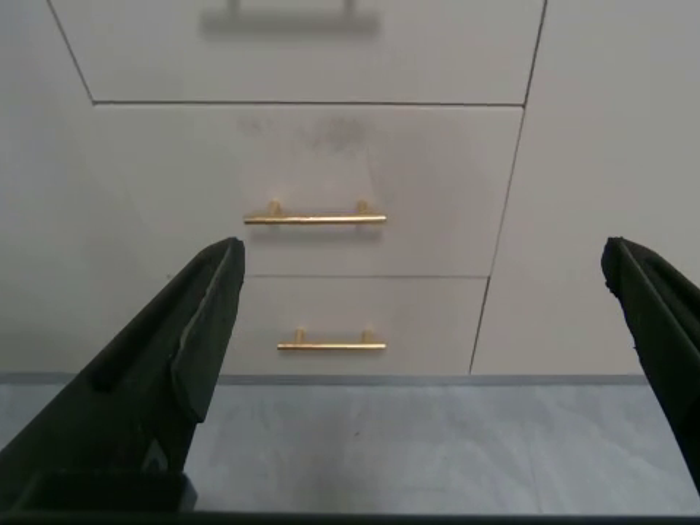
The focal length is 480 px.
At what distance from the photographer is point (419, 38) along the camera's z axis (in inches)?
15.53

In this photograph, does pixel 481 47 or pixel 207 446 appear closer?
pixel 481 47

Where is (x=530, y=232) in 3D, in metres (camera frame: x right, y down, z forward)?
(0.211, -0.035, 0.541)

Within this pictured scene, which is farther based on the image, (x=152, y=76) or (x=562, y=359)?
(x=562, y=359)

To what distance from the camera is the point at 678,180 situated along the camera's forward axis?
47.9 centimetres

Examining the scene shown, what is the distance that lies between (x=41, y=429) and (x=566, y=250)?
569 mm

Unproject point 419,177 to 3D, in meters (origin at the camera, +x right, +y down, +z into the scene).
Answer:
(0.073, -0.089, 0.493)

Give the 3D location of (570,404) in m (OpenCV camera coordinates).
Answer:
(0.366, 0.236, 0.757)

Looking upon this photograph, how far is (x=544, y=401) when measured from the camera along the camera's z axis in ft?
2.508

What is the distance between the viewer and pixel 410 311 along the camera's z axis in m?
0.649

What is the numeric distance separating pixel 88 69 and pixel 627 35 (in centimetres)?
46.5

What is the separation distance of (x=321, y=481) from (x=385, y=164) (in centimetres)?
48.7

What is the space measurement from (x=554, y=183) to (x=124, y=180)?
0.453m

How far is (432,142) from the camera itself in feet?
1.519

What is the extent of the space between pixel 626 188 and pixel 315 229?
0.345 metres

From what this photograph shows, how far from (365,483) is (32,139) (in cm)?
59.4

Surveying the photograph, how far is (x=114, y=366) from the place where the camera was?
0.100m

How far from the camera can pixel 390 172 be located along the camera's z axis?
491mm

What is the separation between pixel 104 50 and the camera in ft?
1.382

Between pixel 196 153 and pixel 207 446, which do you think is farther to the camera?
pixel 207 446

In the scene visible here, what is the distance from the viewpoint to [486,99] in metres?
0.428
